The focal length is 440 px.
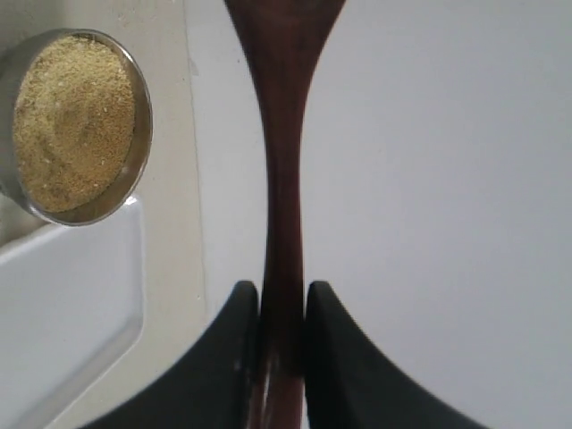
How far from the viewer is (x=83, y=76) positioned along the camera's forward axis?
1.088ft

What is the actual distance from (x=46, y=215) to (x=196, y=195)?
32.4cm

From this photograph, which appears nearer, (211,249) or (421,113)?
(421,113)

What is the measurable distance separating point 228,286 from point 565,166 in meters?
0.46

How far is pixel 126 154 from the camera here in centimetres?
37.9

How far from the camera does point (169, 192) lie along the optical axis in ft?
1.80

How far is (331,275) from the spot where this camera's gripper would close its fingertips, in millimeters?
484

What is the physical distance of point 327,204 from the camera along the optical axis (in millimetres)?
552

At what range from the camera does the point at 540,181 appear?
44.9 cm

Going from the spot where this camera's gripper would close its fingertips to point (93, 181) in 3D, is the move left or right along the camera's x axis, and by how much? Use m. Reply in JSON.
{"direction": "left", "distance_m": 0.152}

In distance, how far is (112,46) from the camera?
1.076 feet

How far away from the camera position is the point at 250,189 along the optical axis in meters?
0.59

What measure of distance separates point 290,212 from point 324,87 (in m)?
0.41

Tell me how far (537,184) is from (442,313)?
0.643ft

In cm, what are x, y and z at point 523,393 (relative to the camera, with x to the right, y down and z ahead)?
(29.9, 24.8, 55.6)

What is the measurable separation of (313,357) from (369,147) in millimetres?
426

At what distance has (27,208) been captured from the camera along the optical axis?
0.29m

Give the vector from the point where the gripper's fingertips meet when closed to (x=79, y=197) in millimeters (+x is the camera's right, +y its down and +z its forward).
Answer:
(-158, -30, 224)

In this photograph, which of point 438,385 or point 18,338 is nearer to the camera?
point 18,338

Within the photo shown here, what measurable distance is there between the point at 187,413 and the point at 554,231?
498 millimetres

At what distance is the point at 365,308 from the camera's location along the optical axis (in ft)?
1.95

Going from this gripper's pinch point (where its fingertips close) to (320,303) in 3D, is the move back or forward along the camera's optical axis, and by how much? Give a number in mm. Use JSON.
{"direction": "back", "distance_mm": 19}

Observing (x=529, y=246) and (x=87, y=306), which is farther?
(x=529, y=246)

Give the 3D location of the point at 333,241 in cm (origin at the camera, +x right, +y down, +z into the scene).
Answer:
(6.5, 6.0, 57.1)

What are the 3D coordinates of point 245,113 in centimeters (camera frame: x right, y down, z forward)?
(-4.8, -10.3, 54.5)

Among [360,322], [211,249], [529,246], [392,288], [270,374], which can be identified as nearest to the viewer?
[270,374]

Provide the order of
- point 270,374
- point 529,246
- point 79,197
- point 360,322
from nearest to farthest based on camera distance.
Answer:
point 270,374, point 79,197, point 529,246, point 360,322
